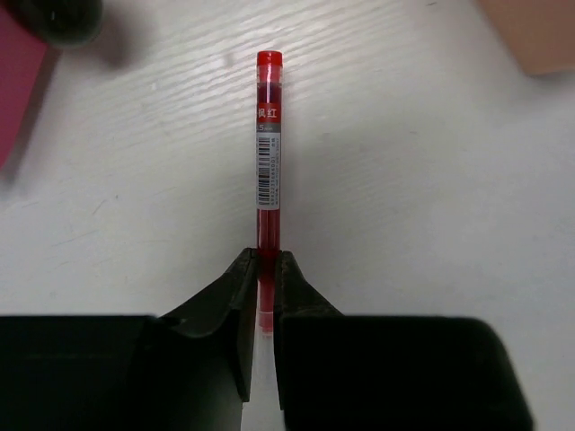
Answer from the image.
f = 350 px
How far does the camera sit from the spot at (370, 212)?
A) 38 cm
B) 17 cm

B) 17 cm

Taking depth into account, what's the distance between the spot at (20, 197) and the spot at (447, 33)?
A) 12 cm
B) 21 cm

B) 21 cm

Give me the range from the camera to the spot at (78, 221).
A) 24 cm
B) 17 cm
C) 34 cm

B) 17 cm

Please report the distance between the lens and the spot at (454, 230).
A) 18 cm
B) 30 cm

A) 18 cm

Is it more than 30 cm from the camera to the spot at (424, 18)?
A) Yes
B) No

B) No

What's the distance to the spot at (447, 33) from the camera position?
A) 15 cm
B) 82 cm
C) 27 cm
D) 47 cm

A) 15 cm

